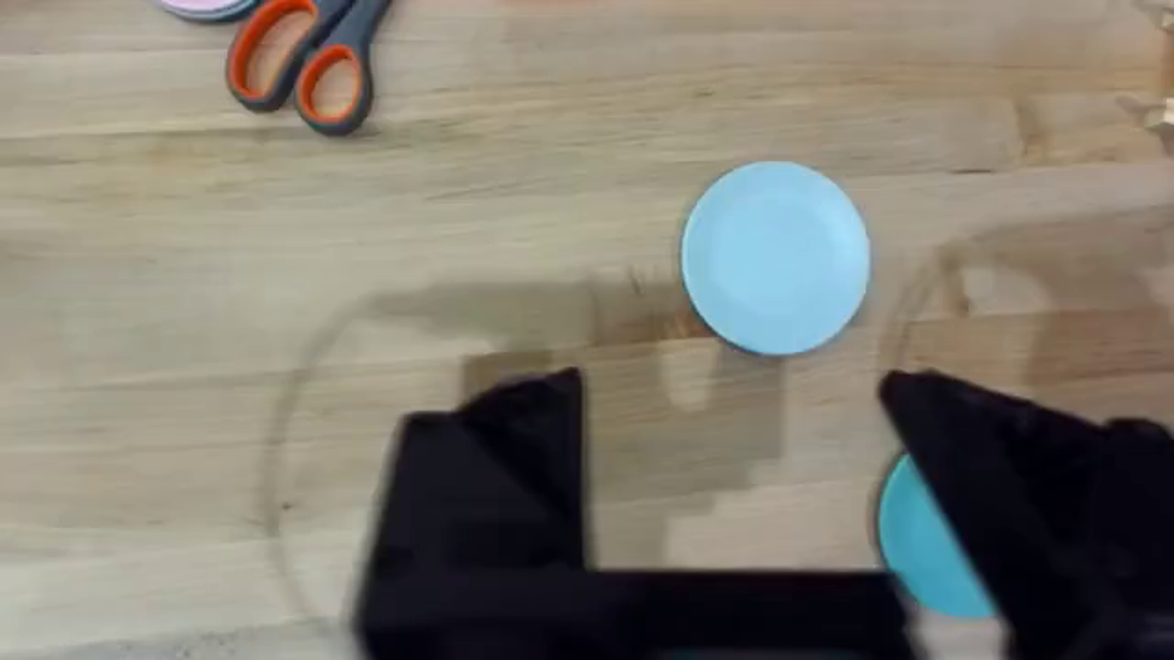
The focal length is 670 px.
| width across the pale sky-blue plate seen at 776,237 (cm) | 11.4 |
